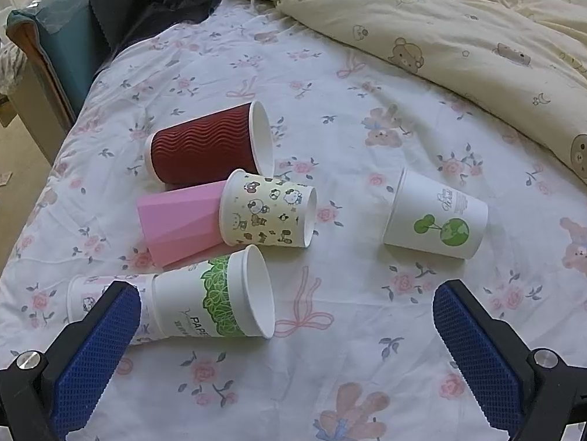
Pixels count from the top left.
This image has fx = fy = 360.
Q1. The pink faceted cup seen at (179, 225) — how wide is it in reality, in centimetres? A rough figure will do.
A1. 7 centimetres

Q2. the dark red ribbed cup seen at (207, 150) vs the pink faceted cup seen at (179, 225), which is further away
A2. The dark red ribbed cup

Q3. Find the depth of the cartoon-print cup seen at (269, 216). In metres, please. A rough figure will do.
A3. 0.29 metres

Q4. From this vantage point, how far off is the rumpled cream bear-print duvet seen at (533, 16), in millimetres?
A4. 506 millimetres

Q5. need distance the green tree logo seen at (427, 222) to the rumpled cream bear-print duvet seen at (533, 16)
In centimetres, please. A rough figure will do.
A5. 55 centimetres

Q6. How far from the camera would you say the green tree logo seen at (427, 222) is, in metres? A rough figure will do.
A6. 0.27 metres

